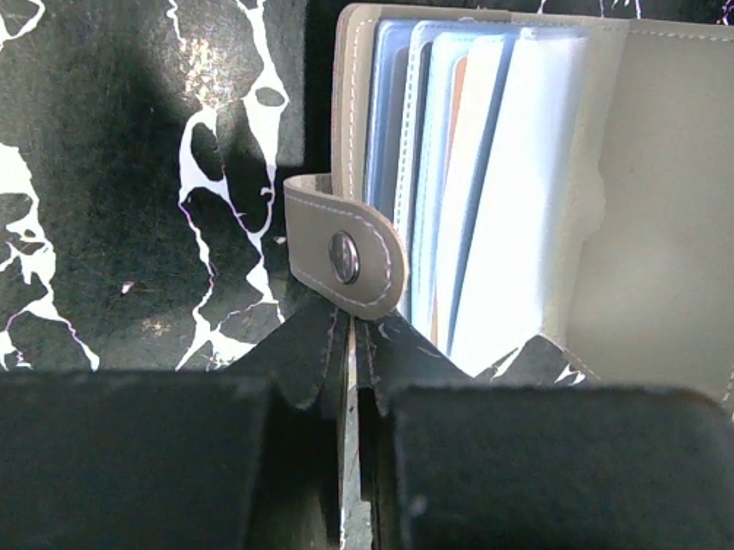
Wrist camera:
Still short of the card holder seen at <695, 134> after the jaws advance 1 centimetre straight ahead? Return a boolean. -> True
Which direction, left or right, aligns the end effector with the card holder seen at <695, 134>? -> Right
